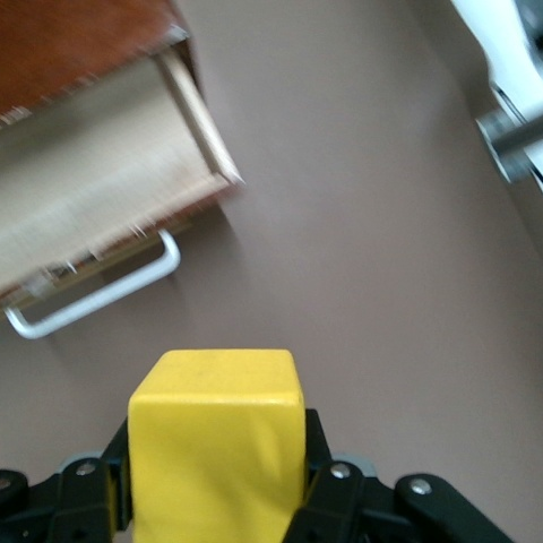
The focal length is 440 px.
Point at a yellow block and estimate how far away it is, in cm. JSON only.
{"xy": [216, 424], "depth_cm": 12.0}
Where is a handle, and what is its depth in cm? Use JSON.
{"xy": [164, 266], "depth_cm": 39.8}
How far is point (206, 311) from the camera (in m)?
0.558
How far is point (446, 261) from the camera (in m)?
0.571
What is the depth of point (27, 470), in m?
0.549
